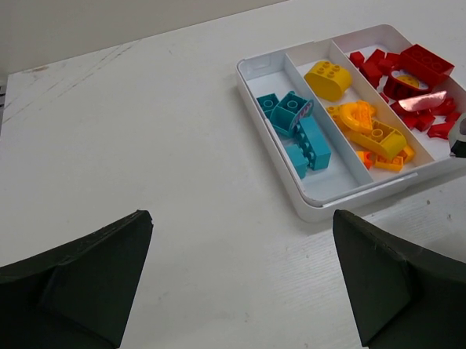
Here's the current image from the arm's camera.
Camera stays still; the glossy red lego at (419, 61) moves. Right or left to be horizontally centred?
(A) left
(B) right
A
Given the fingertips' 200 millimetres straight-line range, does the orange lego at (356, 114) lie out of range?
(A) Yes
(B) No
A
Judging by the image, which way, down or up, should the orange lego at (356, 114) go to reach the glossy red lego at (419, 61)?
(A) up
(B) down
A
After the gripper moves 600 millimetres in its pointing direction, are the fingertips short of the point level with the glossy red lego at (419, 61)?
(A) Yes
(B) No
B
